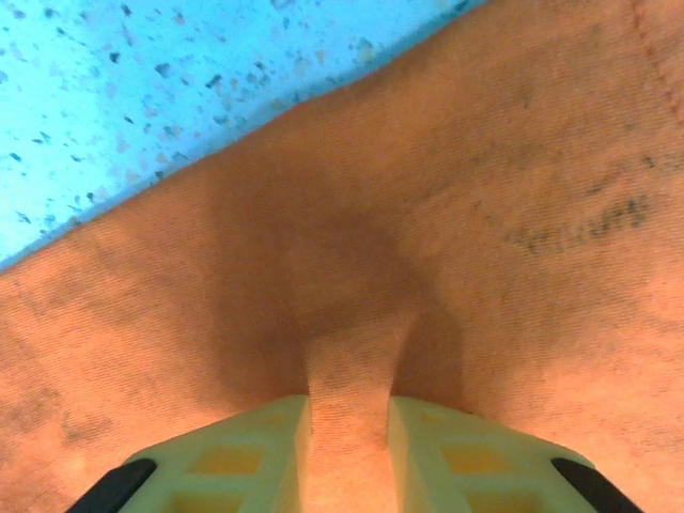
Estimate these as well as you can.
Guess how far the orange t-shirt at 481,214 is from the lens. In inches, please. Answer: Somewhere near 3.1 in.
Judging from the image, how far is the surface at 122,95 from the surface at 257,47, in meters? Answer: I'd say 0.030 m.
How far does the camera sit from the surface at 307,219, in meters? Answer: 0.085 m.
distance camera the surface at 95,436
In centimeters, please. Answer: It's roughly 10.6 cm from the lens.
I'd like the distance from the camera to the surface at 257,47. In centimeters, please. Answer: The camera is 7.8 cm from the surface at 257,47.
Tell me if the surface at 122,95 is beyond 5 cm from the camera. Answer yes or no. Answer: Yes.
